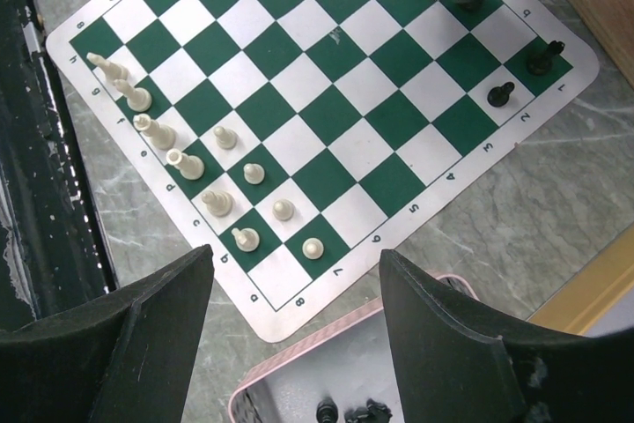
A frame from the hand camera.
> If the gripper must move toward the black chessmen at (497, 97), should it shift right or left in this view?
right
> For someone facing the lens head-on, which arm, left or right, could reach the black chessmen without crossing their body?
left
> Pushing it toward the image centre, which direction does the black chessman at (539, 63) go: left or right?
left
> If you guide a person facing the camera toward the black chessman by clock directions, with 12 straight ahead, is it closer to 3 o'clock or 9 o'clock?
9 o'clock
